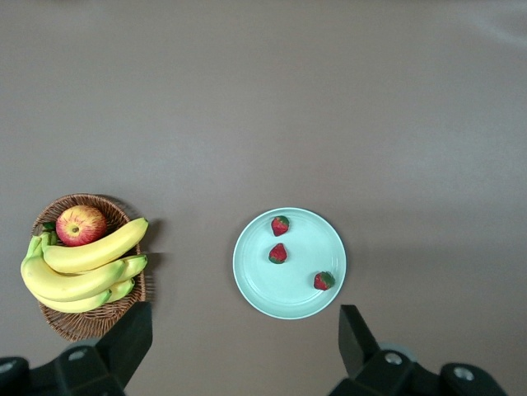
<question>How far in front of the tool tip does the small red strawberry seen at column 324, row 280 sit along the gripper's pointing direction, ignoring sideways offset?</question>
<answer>About 38.2 cm</answer>
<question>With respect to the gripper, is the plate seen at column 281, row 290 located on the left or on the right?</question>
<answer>Right</answer>
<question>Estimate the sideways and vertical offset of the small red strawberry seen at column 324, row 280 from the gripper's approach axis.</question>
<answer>Right: 11.2 cm, then down: 10.9 cm</answer>
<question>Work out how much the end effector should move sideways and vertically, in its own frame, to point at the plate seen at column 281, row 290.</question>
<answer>Right: 3.7 cm, then down: 13.7 cm</answer>
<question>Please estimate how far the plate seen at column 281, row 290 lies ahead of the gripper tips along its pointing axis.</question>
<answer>About 40.8 cm</answer>
